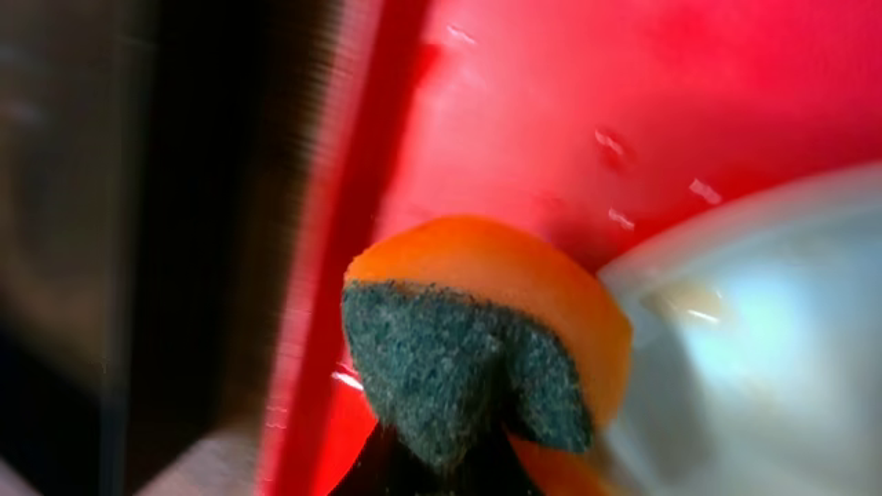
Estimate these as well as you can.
Determine whether the sponge at column 488, row 331 is narrower than 0.06 metres. Return a boolean. -> true
